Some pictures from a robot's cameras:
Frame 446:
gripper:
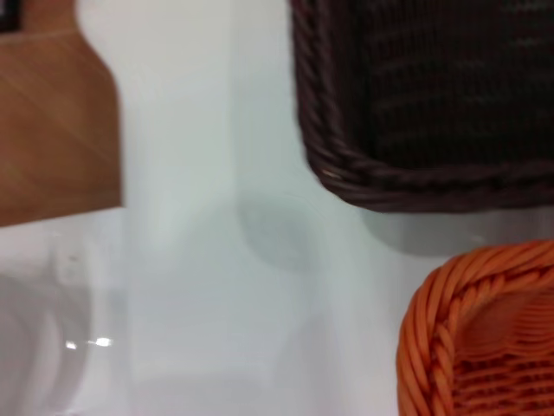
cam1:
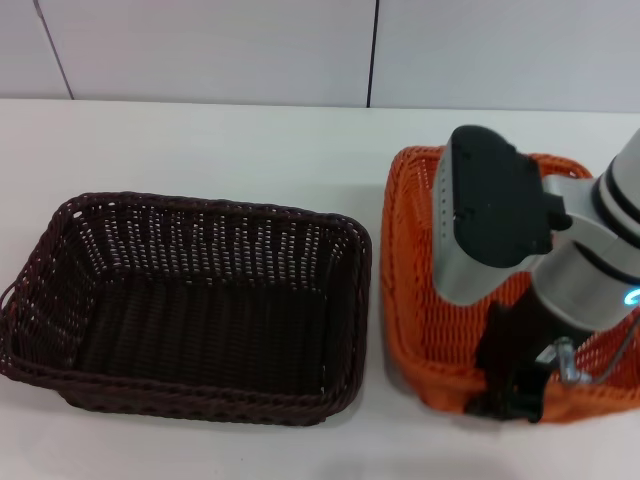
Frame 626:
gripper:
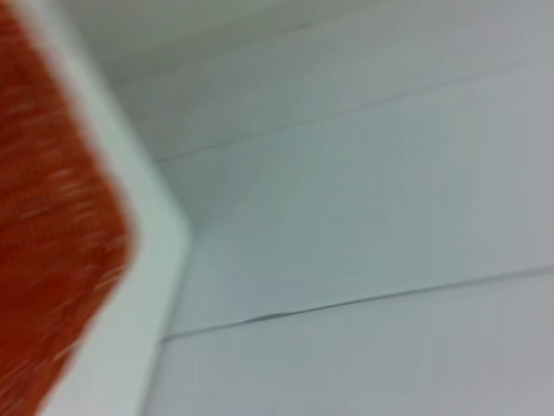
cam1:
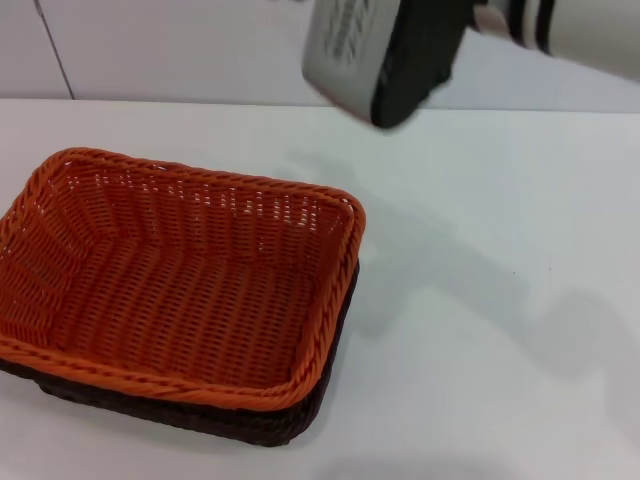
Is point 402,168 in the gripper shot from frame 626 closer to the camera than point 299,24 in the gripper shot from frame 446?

no

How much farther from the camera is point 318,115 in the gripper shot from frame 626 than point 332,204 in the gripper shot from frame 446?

47.2 centimeters

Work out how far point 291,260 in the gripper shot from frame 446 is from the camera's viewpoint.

27.2 centimeters

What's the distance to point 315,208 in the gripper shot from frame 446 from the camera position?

27.8 centimeters

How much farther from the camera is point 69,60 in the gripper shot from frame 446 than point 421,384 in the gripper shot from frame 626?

70.1 centimeters

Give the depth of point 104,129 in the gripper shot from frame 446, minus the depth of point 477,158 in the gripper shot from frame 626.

51.8 centimeters

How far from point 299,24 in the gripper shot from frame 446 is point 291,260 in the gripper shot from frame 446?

12.1 centimeters

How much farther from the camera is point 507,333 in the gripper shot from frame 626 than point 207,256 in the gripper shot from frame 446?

18.2 centimeters

